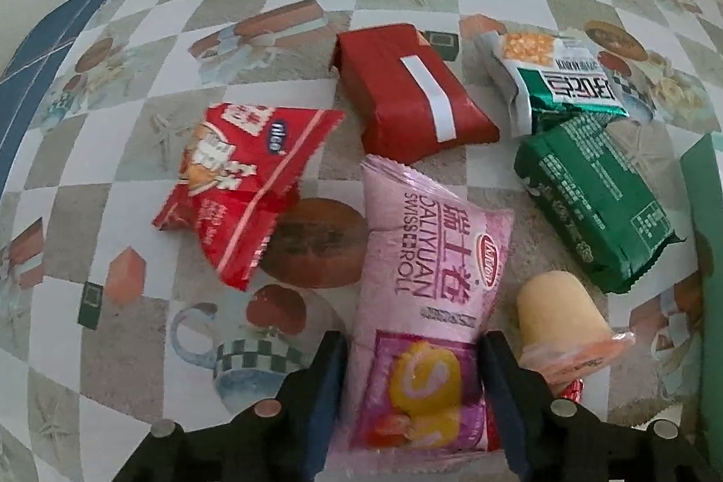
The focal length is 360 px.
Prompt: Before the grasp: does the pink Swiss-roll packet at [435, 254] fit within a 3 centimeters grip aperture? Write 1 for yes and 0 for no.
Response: 0

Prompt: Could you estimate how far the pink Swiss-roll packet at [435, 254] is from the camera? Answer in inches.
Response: Somewhere near 4.4 inches.

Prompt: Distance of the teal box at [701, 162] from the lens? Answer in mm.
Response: Roughly 145 millimeters.

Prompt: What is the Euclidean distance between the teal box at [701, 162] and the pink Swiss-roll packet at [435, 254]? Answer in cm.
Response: Straight line: 16.5 centimeters.

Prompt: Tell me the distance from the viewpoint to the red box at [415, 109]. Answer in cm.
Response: Estimated at 13.8 centimeters.

